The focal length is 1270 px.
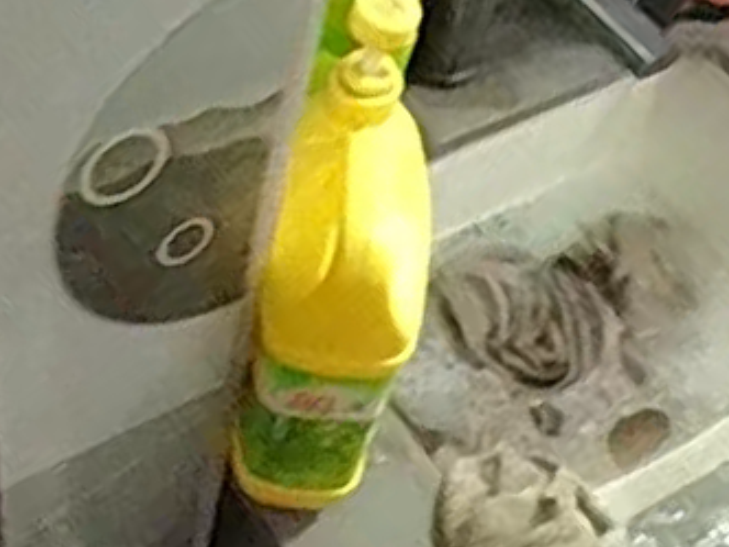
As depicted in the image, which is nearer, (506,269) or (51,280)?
(51,280)

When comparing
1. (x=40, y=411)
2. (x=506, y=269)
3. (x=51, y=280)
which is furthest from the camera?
(x=506, y=269)

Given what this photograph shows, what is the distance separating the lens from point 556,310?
3.080 feet

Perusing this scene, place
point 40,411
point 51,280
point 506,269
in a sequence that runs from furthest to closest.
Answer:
1. point 506,269
2. point 40,411
3. point 51,280

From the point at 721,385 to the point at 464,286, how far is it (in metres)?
0.187

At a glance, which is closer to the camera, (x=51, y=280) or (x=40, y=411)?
(x=51, y=280)

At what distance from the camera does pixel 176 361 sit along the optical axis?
567mm

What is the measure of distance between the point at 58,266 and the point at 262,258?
0.114 metres

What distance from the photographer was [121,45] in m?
0.404

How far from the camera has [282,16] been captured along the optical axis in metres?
0.444

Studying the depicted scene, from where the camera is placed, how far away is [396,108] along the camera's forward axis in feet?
2.022

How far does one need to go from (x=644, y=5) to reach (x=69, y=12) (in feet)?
2.187

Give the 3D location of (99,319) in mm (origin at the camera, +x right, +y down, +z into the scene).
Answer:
(-107, 18, 509)

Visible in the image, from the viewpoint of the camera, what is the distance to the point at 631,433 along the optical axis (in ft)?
2.936

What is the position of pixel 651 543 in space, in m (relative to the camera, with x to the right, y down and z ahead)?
(0.155, 0.150, 0.727)

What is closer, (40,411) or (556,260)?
(40,411)

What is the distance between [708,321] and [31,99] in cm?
67.7

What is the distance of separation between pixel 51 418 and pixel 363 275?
14.7cm

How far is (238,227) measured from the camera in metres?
0.524

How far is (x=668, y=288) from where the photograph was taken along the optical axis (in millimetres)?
978

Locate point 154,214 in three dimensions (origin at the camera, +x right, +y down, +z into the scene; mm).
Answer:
(-79, -23, 479)

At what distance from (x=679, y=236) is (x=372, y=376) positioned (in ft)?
1.675

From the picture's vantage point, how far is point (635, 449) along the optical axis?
0.887 m
